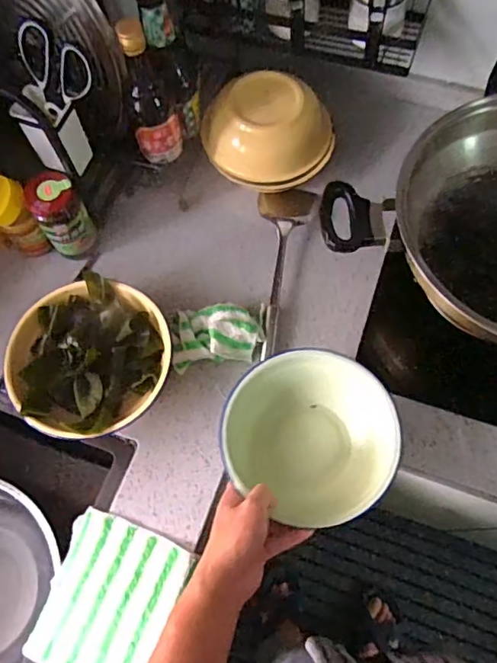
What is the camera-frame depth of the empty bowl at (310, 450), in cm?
61.0
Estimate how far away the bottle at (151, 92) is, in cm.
66.9
